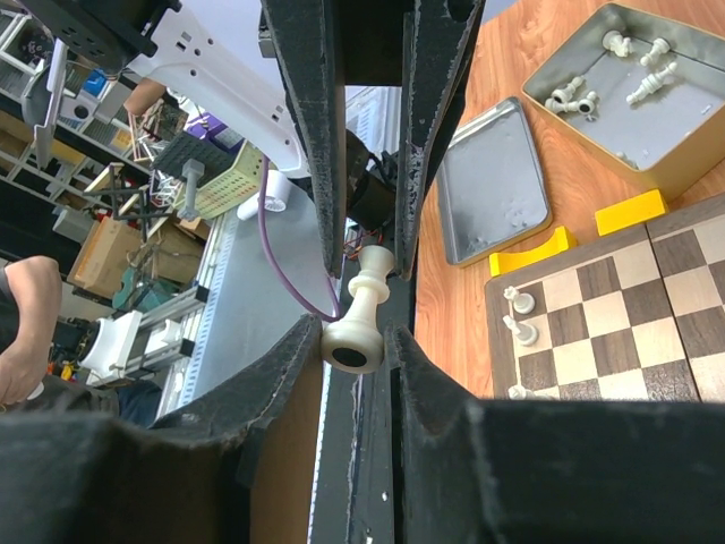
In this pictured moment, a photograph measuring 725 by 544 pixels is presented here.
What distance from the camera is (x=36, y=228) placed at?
4.163 meters

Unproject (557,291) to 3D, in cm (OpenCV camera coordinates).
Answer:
(16.1, 1.6, 39.6)

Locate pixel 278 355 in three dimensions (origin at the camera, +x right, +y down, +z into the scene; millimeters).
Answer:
(-19, 19, 110)

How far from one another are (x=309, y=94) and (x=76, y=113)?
0.927 m

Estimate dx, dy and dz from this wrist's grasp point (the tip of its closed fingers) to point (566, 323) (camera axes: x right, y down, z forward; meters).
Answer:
(0.163, 0.023, 0.229)

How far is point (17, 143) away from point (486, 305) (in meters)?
4.913

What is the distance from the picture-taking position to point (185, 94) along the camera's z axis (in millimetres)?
458

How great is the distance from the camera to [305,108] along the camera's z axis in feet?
0.449

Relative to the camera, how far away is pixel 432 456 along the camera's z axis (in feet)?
0.152

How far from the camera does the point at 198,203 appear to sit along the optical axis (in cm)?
107.9

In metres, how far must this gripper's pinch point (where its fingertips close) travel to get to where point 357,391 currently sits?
0.412

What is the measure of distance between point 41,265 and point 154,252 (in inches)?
86.97

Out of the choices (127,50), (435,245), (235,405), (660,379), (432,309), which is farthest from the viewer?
(435,245)

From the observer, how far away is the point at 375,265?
15.1 cm

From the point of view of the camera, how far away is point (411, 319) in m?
0.541

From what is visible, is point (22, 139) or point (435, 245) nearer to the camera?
point (435, 245)

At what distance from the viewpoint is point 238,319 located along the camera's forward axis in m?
0.828

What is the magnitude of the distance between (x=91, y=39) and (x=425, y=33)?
37.0 cm

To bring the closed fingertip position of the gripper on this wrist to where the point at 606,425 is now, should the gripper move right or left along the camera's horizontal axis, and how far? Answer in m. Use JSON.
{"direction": "right", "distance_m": 0.019}

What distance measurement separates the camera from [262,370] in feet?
0.330

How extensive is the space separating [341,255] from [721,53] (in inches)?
16.03

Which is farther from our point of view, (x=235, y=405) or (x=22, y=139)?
(x=22, y=139)

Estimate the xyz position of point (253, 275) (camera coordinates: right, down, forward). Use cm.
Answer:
(-19.1, 0.7, 85.7)

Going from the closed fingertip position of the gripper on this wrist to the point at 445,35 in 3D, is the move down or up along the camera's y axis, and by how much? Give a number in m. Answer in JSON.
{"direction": "up", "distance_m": 0.080}

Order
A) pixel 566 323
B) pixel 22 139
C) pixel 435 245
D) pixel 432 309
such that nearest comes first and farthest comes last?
pixel 566 323 < pixel 432 309 < pixel 435 245 < pixel 22 139

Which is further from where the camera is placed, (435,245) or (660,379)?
(435,245)

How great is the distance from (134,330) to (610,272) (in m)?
1.003
